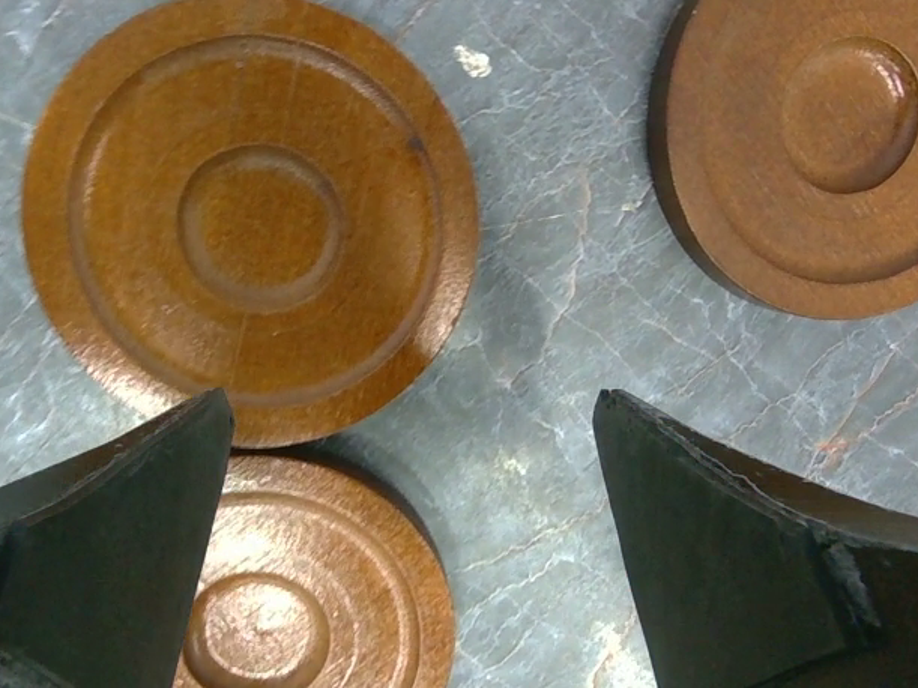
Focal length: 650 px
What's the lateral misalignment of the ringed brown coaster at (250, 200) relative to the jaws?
Probably 4.0 cm to the left.
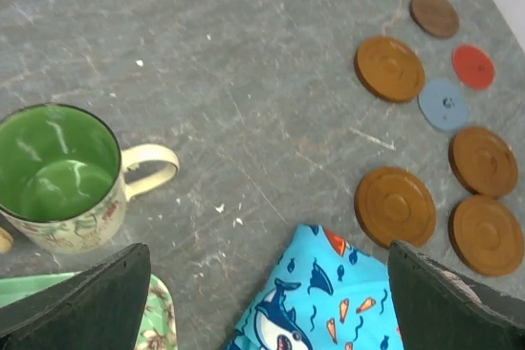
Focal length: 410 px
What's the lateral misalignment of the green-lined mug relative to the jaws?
Probably 20.4 cm to the left.
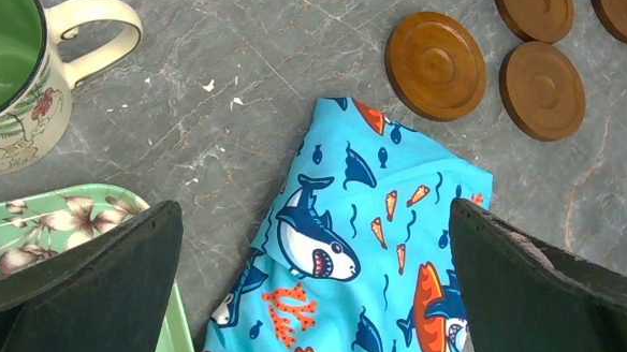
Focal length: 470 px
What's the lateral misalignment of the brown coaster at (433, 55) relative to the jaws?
Probably 11.4 cm to the right.
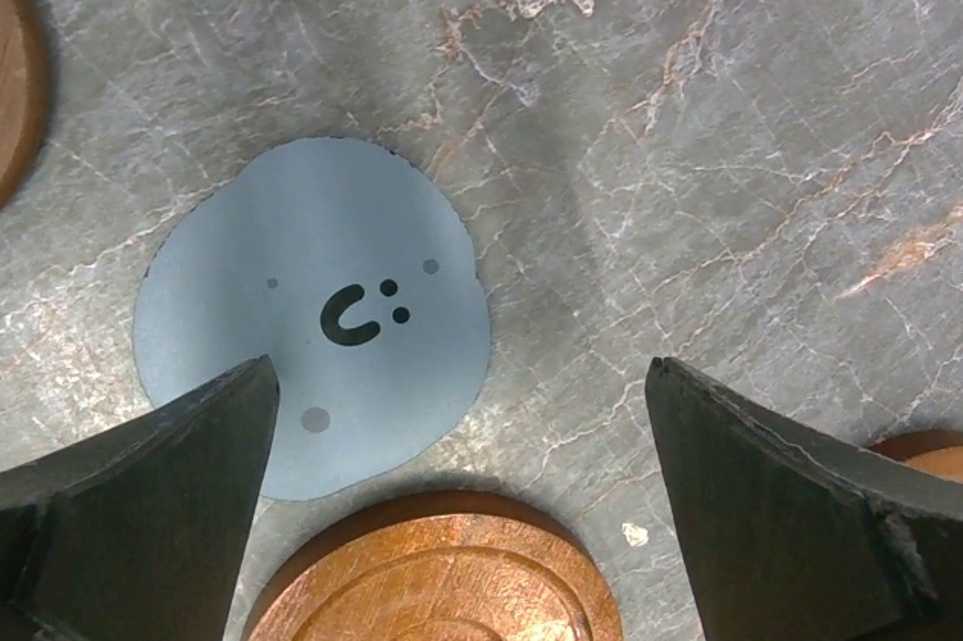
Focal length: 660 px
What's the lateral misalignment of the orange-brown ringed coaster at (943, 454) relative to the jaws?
Probably 14.8 cm to the right.
